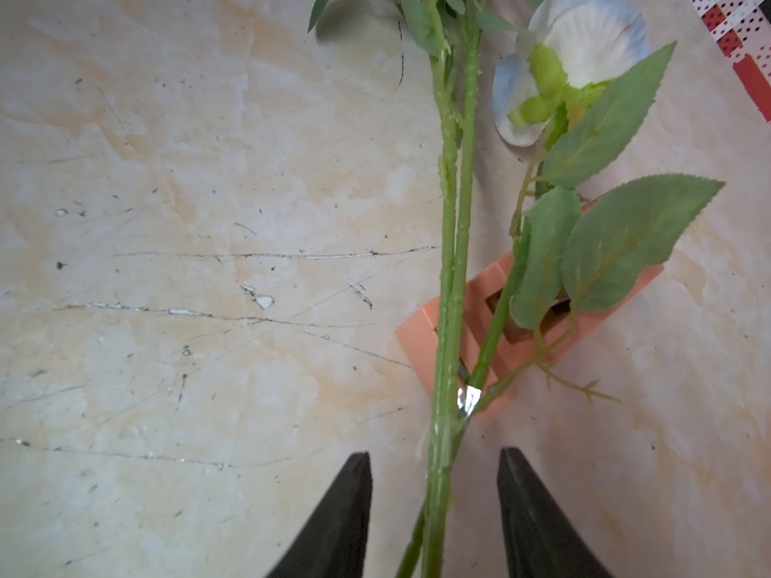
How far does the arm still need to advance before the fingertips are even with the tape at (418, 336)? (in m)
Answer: 0.065 m
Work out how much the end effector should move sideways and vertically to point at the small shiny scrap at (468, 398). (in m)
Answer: 0.013 m right, 0.002 m up
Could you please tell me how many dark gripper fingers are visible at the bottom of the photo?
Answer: Two gripper fingers
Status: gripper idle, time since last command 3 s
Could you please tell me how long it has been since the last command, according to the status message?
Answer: 3 s
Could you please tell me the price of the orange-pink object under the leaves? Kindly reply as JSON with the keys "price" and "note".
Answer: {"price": null, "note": "The price can't be told from the photo."}
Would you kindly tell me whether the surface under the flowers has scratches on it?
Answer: Yes, the surface has visible scratches.
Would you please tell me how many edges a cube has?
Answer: Twelve edges
